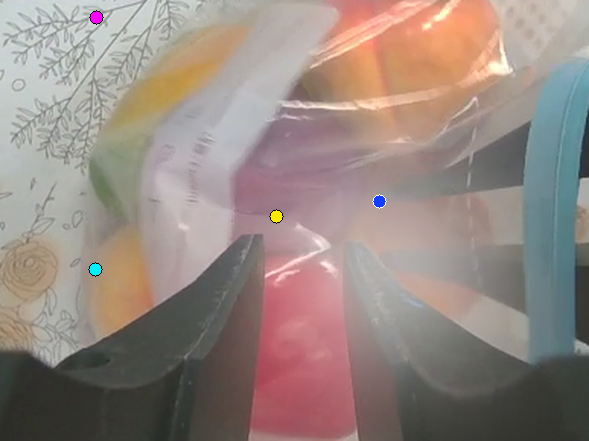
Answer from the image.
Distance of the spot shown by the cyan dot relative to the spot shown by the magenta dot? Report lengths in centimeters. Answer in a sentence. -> It's about 13.3 cm.
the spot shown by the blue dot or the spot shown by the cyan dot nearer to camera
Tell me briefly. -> Should be the spot shown by the blue dot.
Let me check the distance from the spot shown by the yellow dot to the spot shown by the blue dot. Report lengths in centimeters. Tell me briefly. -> approx 3.8 cm
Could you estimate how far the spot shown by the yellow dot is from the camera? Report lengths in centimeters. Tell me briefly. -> 21.5 cm or so.
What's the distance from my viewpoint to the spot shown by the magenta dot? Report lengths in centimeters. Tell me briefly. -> Roughly 31.2 cm from the viewpoint.
